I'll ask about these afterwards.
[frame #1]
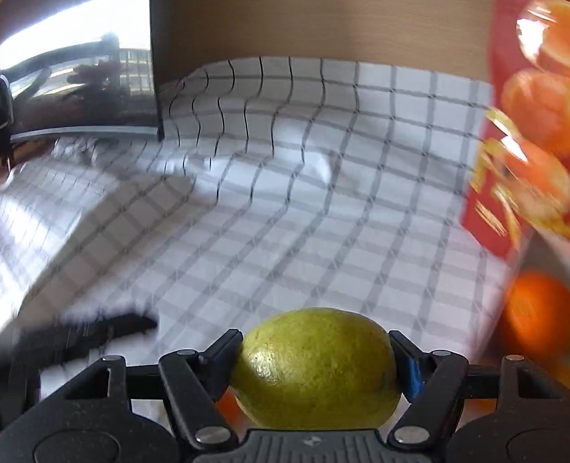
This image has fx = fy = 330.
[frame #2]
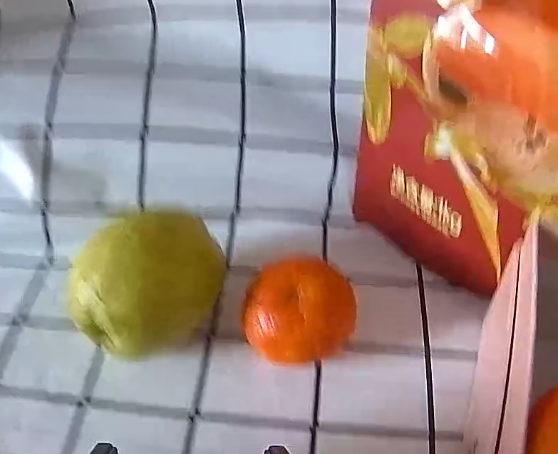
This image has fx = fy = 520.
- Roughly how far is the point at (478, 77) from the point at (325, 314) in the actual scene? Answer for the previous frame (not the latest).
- 13.3 inches
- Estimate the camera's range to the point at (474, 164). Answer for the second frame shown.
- 8.1 inches
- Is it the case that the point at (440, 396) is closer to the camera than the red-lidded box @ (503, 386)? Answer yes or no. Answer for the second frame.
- No
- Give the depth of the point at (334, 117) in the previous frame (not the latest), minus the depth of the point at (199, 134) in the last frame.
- 5.7 inches
